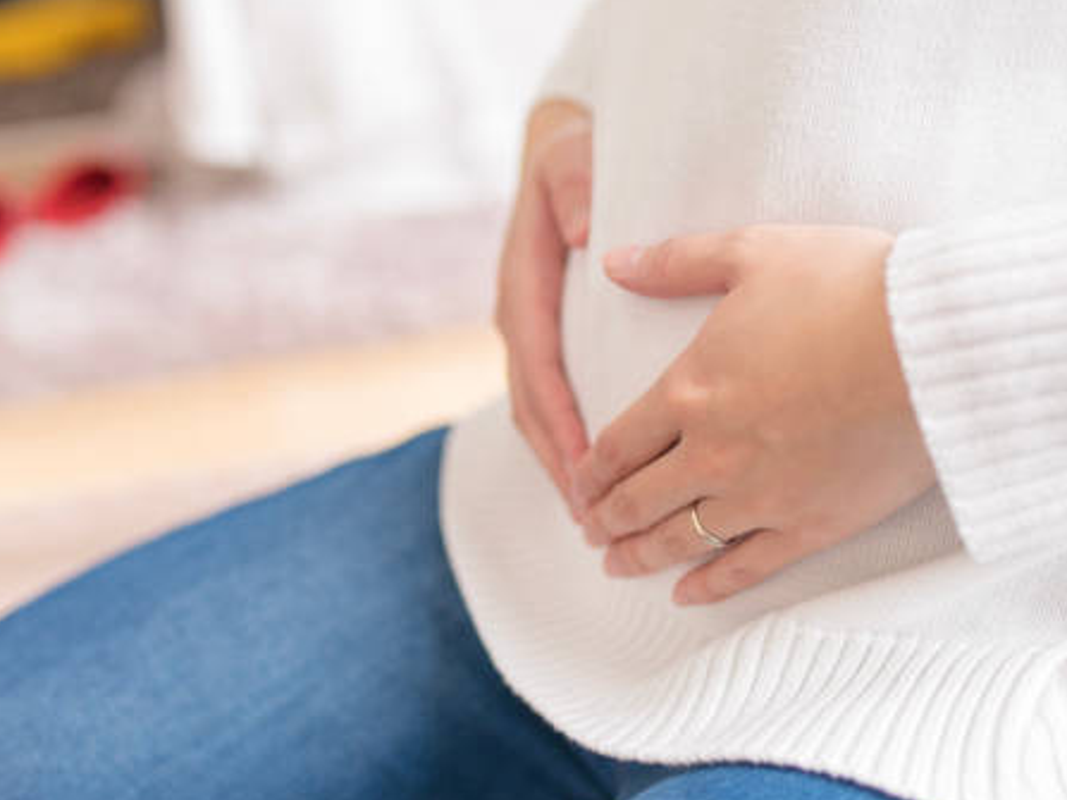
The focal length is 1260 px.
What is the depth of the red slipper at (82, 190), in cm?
194.7
